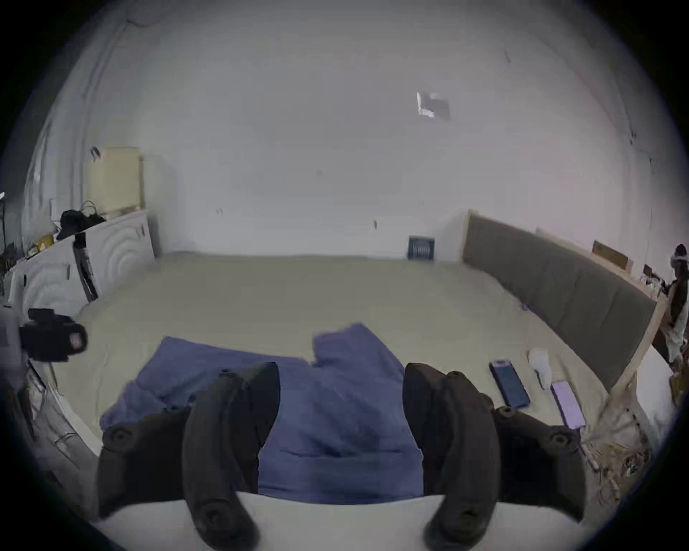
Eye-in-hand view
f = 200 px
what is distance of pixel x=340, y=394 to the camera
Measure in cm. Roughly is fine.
Approx. 35 centimeters
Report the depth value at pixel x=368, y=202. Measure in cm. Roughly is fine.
Approx. 113 centimeters
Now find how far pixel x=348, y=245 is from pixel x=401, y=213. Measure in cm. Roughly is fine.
Approx. 38 centimeters
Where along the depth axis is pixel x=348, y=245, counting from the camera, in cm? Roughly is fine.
Approx. 121 centimeters
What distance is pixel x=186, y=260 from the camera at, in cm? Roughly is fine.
Approx. 107 centimeters
